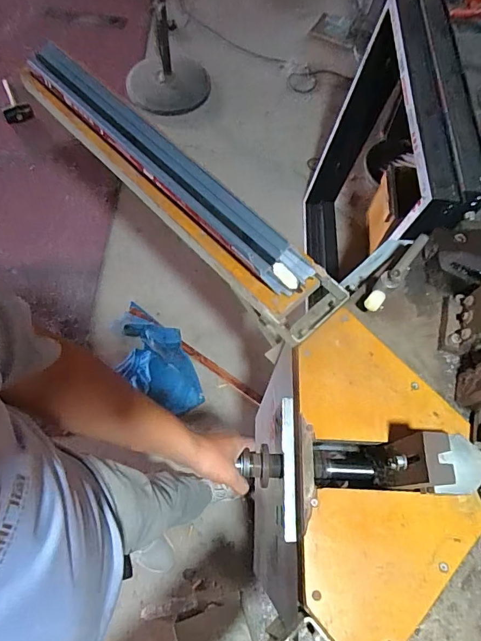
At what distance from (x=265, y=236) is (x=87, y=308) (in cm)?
125.1

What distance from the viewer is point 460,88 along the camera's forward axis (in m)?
0.968

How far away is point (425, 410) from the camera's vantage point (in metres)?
0.613

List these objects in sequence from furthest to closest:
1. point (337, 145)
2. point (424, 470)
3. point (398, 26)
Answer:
point (337, 145) > point (398, 26) > point (424, 470)

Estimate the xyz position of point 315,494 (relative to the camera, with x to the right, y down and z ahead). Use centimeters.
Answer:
(9.9, 23.0, 55.5)

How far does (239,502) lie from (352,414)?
913mm

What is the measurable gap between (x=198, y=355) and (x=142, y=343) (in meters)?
0.216

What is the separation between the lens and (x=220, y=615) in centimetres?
115.1

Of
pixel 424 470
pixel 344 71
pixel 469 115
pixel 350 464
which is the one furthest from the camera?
pixel 344 71

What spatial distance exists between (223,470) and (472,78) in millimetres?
1162

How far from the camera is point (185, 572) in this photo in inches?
51.14

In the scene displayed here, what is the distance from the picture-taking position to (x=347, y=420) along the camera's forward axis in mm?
607

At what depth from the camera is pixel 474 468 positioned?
530mm

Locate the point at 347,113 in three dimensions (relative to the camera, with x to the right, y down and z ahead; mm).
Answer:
(376, -729, 1492)

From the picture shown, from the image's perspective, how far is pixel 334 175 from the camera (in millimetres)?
1712

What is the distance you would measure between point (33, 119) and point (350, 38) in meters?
1.739

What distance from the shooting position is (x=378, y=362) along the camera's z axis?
2.106 feet

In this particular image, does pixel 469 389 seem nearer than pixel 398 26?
Yes

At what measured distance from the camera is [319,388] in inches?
24.58

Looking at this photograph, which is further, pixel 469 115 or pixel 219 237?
pixel 469 115

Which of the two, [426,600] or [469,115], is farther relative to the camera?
[469,115]

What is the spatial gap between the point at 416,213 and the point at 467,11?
0.787 metres

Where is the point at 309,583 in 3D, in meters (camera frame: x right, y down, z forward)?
(0.085, 0.325, 0.520)
